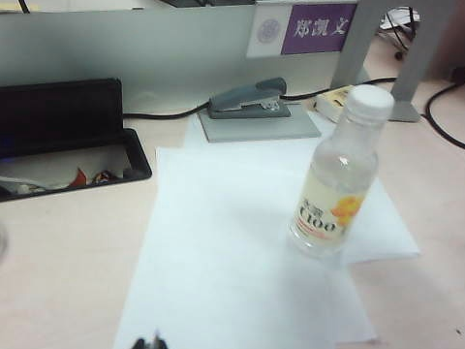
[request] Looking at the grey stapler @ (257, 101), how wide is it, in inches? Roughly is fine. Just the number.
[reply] 2
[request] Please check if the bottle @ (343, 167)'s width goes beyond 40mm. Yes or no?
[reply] yes
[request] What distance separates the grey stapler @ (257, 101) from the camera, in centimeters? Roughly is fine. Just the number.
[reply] 70
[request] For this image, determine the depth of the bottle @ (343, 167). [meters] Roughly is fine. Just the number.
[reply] 0.43
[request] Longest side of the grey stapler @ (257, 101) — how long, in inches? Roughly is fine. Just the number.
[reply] 4
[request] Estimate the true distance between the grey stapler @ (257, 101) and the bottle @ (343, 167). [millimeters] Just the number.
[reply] 293
